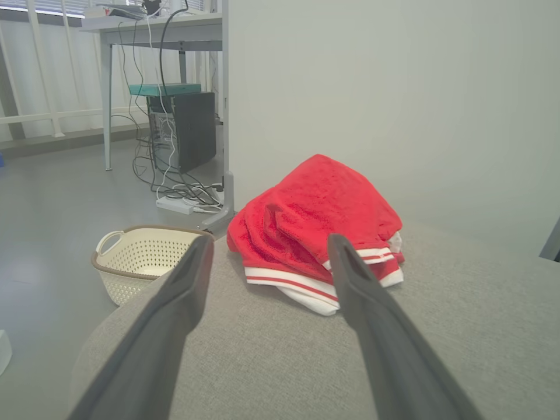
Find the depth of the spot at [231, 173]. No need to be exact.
around 106 centimetres
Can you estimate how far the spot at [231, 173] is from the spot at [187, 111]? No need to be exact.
around 67 centimetres
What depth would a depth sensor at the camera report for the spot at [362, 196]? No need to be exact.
around 32 centimetres
